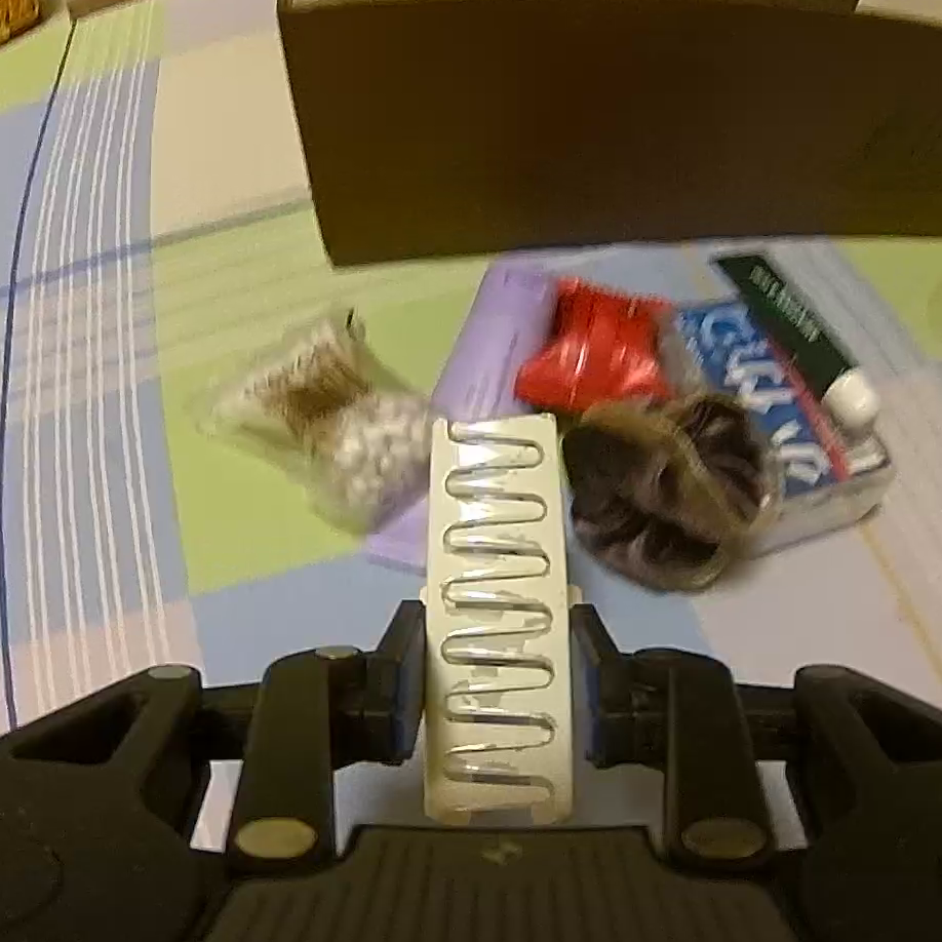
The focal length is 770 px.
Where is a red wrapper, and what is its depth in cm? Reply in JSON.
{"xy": [595, 347], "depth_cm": 23.9}
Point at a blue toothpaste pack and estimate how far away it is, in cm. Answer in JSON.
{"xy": [785, 419], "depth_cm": 22.6}
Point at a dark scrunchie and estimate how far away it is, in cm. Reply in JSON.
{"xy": [667, 491], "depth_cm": 19.4}
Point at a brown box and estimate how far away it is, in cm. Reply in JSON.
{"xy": [672, 131], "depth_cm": 25.8}
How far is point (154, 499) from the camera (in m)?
0.243
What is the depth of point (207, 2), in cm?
42.5
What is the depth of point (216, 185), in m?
0.327
